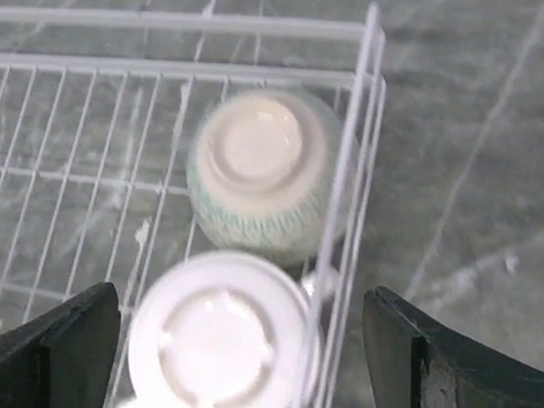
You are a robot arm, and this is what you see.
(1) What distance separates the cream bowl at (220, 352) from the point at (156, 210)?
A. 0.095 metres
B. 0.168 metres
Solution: B
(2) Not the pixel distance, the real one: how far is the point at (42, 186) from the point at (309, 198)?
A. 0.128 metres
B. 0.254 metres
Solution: B
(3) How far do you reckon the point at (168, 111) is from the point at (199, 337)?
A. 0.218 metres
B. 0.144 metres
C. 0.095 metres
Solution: A
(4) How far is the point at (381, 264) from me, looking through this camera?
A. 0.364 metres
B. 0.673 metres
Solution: A
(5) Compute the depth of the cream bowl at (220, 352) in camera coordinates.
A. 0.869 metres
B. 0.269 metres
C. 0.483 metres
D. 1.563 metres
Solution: B
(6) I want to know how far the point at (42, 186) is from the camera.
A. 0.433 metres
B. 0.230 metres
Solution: A
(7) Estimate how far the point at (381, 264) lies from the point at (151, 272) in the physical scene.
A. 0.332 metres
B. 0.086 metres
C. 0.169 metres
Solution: C
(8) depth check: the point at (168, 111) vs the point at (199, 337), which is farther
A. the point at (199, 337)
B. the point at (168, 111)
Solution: B
